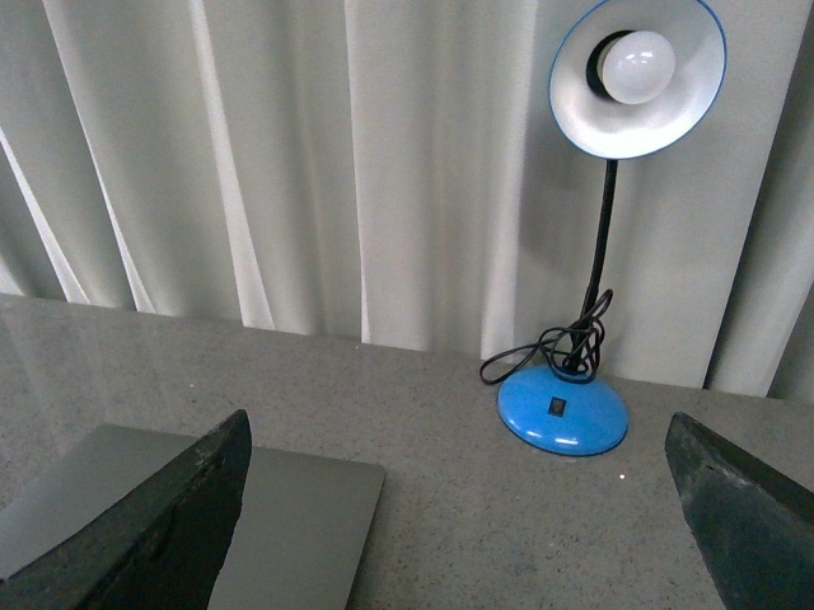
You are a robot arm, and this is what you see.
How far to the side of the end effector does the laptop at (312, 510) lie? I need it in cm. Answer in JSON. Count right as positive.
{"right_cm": -9.1}
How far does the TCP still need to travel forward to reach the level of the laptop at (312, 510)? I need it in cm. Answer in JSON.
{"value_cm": 21.3}
